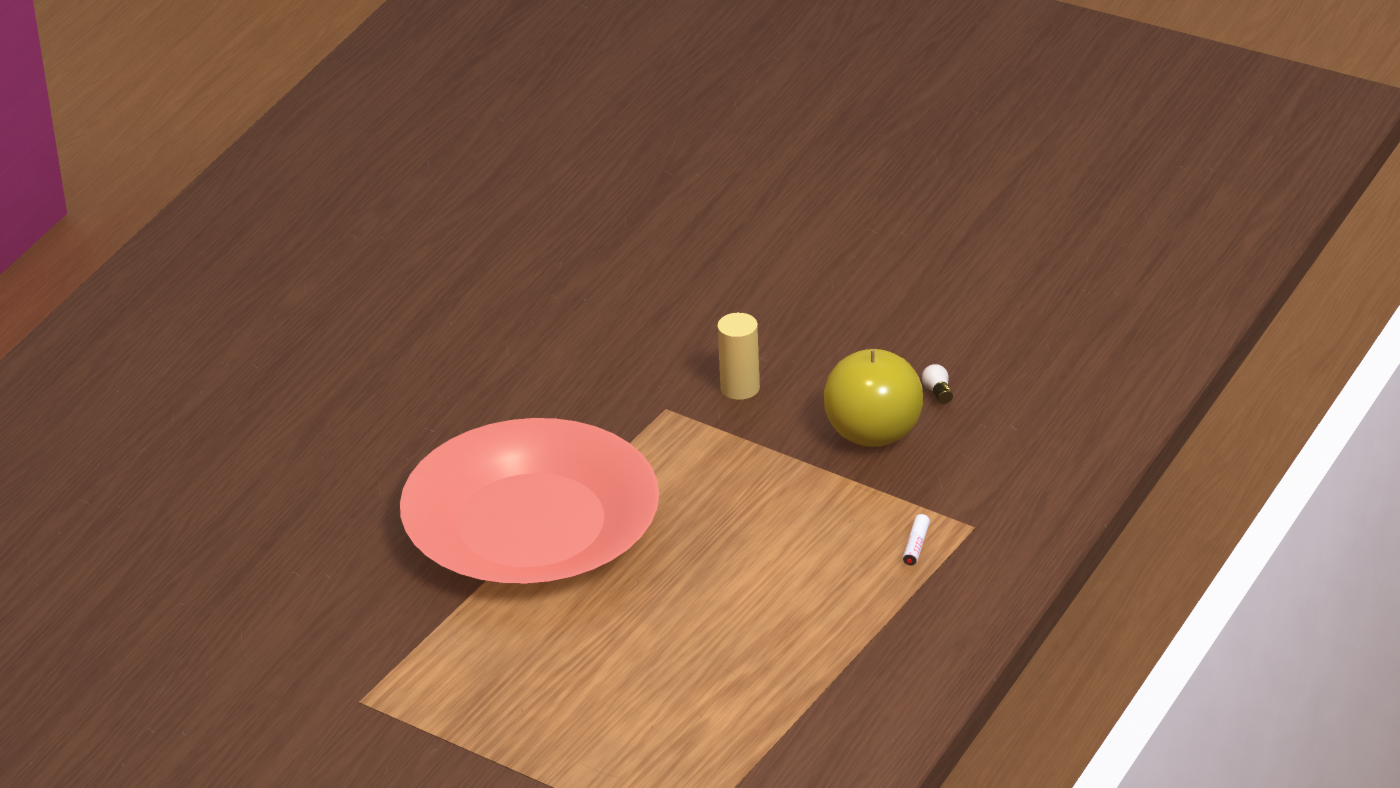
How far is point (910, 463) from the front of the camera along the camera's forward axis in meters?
3.00

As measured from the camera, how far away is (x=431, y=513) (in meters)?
2.96

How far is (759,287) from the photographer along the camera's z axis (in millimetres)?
3174

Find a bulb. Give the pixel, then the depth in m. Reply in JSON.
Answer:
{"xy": [937, 382], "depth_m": 3.050}

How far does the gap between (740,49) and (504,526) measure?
0.62 m

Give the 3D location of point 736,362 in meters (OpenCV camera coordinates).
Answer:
(0.026, -0.023, 3.047)

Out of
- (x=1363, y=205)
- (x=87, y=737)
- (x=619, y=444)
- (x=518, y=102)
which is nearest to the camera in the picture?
(x=87, y=737)

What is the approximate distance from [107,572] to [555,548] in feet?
1.02

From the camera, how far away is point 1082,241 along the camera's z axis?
10.510ft

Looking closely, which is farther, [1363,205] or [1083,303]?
[1363,205]

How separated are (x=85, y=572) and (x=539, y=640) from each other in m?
0.33

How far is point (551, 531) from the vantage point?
2952mm

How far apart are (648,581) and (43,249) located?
1.99 meters

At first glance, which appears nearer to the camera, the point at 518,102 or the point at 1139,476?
the point at 1139,476

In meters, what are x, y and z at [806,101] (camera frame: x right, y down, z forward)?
(0.084, -0.232, 3.365)

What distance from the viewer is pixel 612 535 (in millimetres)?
2937

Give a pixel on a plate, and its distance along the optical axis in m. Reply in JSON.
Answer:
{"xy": [529, 500], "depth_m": 2.980}

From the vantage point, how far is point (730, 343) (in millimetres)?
3038

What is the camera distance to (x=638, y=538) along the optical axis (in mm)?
2913
